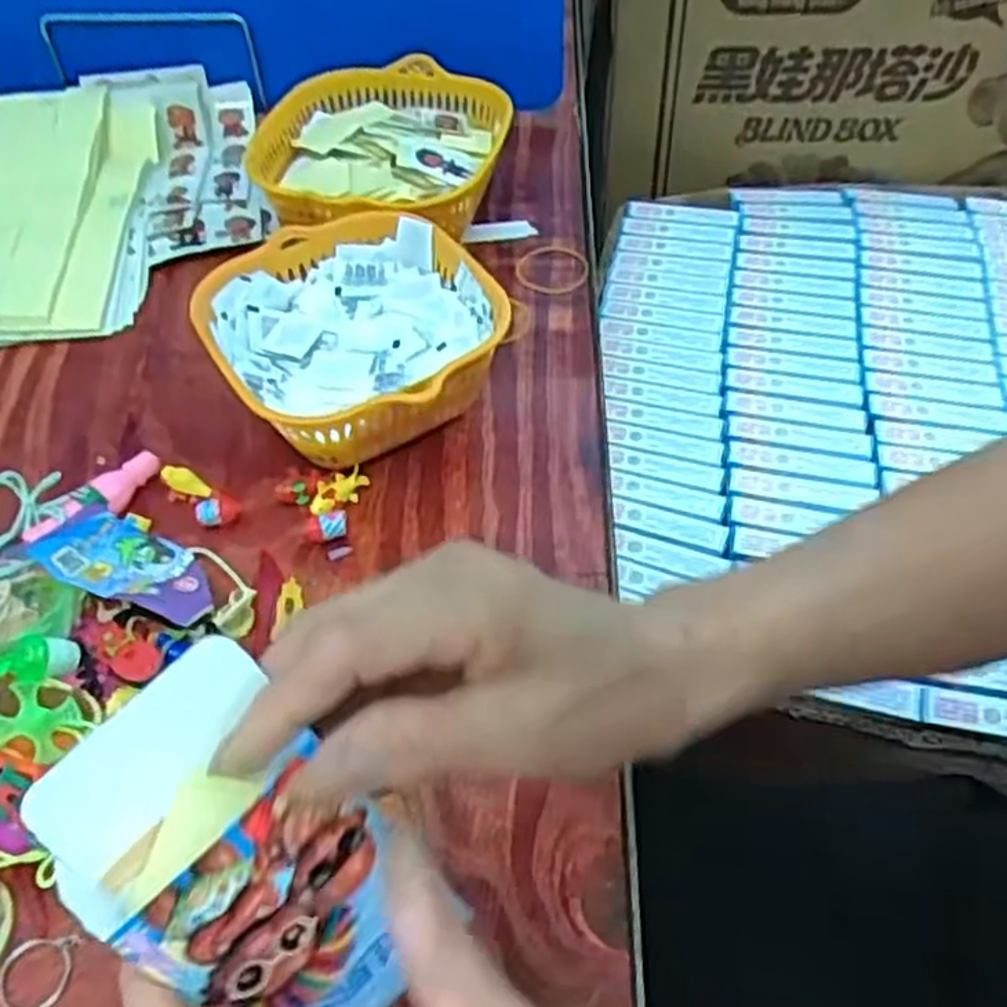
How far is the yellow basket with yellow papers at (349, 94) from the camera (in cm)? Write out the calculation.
Opposite edges: (249, 144), (504, 144)
Physical span ≈ 15.8 cm
Span in pixels = 504 - 249 = 255 px
Focal length ≈ 920 px
Depth = focal length * physical span / span in pixels = 920 * 15.8 / 255 = 57.0 cm
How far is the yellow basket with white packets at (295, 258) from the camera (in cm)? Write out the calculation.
Opposite edges: (242, 403), (476, 260)
Physical span ≈ 14.0 cm
Span in pixels = sqrt((476 - 242)^2 + (403 - 260)^2) = 274 px
Depth = focal length * physical span / span in pixels = 920 * 14.0 / 274 = 47.0 cm
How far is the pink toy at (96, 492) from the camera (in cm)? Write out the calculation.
Opposite edges: (21, 541), (160, 463)
Physical span ≈ 7.6 cm
Span in pixels = sqrt((160 - 21)^2 + (541 - 463)^2) = 159 px
Depth = focal length * physical span / span in pixels = 920 * 7.6 / 159 = 44.0 cm
